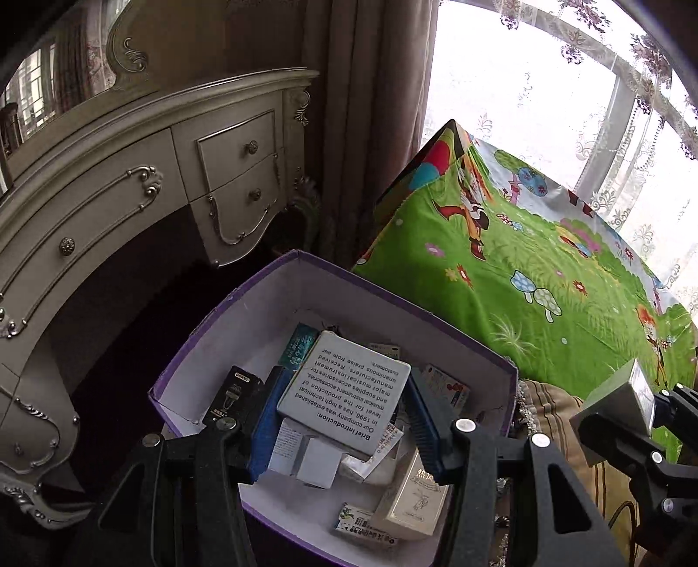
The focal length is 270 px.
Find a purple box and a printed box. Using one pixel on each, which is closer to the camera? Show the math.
Purple box: at (261, 300), depth ≈ 31.5 cm
Printed box: at (344, 394), depth ≈ 9.6 cm
Compare the depths: 9.6 < 31.5
Closer to the camera: printed box
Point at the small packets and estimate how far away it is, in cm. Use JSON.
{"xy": [318, 462], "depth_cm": 21.9}
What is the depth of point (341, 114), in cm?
52.5
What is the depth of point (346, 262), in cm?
89.8
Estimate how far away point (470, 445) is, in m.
0.07
